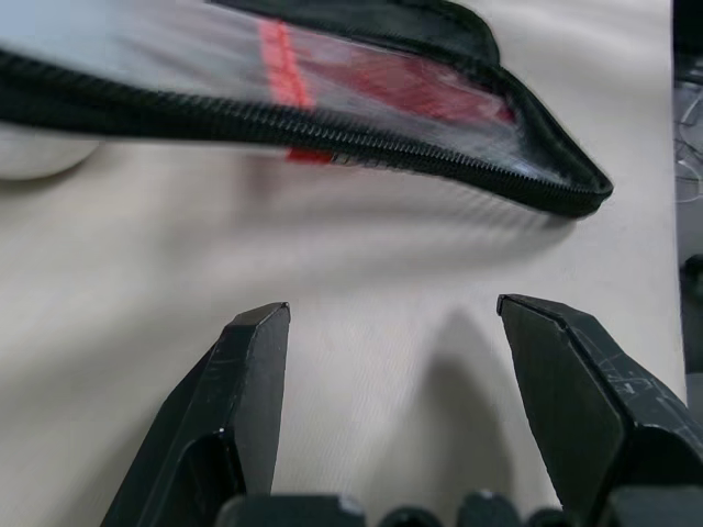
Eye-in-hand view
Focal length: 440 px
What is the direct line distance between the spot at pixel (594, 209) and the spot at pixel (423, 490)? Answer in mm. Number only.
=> 112
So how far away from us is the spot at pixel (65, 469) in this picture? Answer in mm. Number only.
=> 86
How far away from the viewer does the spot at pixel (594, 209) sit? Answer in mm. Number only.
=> 150
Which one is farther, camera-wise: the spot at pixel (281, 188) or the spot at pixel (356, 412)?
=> spot at pixel (281, 188)
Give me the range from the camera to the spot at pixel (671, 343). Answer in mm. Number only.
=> 122
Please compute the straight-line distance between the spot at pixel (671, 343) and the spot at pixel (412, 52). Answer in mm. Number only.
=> 155
